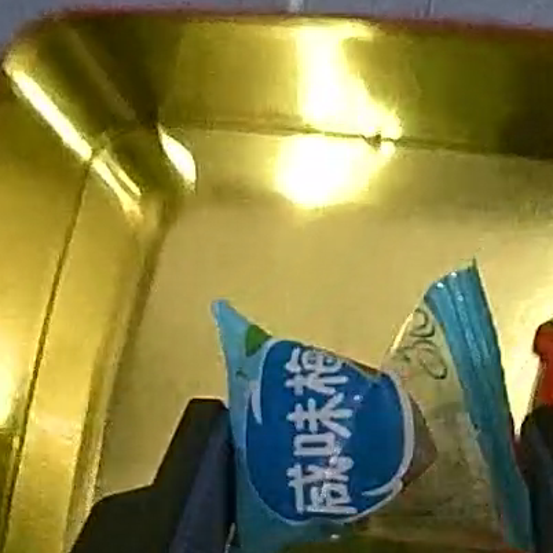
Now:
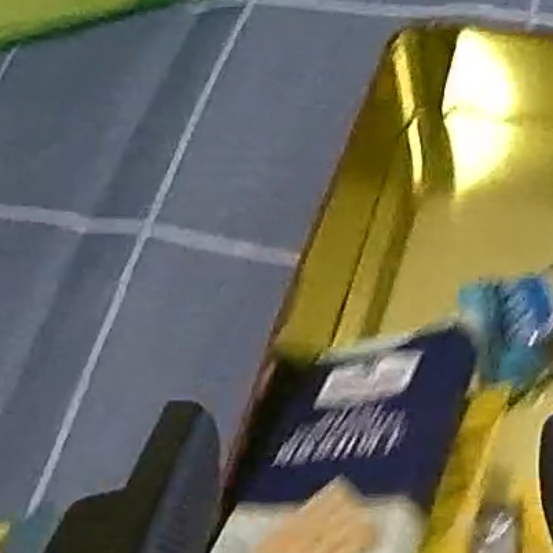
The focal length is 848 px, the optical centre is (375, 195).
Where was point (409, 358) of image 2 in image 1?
out of view
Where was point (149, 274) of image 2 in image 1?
out of view
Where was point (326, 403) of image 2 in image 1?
out of view
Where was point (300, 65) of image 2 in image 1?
out of view
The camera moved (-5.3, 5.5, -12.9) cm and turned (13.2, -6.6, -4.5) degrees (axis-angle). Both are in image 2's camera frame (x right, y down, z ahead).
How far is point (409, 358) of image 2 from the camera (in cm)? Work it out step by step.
Same point in image 1: out of view, so can't triangulate
Depth ≈ 21.9 cm
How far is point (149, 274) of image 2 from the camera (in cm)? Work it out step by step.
Same point in image 1: out of view, so can't triangulate
Depth ≈ 29.4 cm
